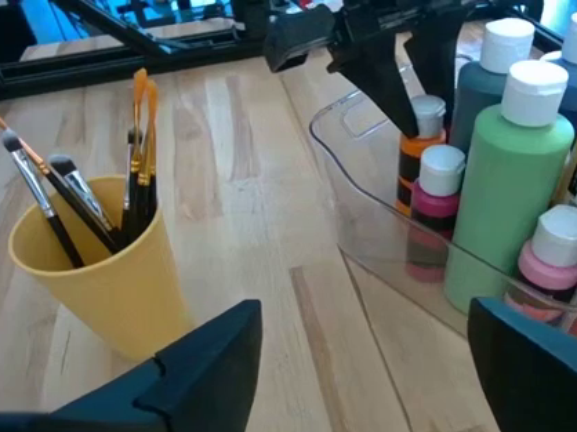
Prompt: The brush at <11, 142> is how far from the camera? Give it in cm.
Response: 24.4 cm

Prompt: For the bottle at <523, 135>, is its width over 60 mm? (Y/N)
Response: N

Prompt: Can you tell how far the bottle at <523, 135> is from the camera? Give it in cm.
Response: 21.7 cm

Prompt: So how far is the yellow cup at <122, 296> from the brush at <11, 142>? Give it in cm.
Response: 10.3 cm

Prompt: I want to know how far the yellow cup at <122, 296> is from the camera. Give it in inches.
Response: 9.8 in

